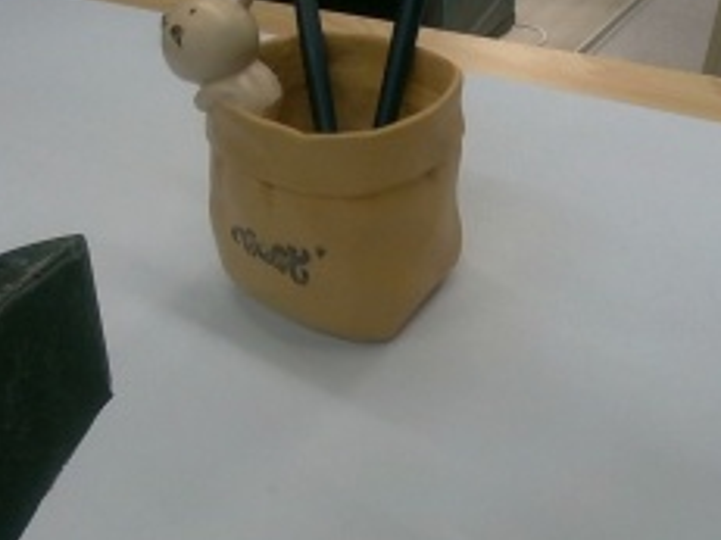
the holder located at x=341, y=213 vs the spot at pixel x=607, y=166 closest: holder located at x=341, y=213
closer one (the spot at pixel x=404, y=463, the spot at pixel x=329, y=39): spot at pixel x=404, y=463
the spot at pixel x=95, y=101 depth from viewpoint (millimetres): 388
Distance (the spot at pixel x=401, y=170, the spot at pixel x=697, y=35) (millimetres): 2301
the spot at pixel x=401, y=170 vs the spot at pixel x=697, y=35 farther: spot at pixel x=697, y=35
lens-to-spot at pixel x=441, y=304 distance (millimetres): 236
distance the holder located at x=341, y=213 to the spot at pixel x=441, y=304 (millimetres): 63
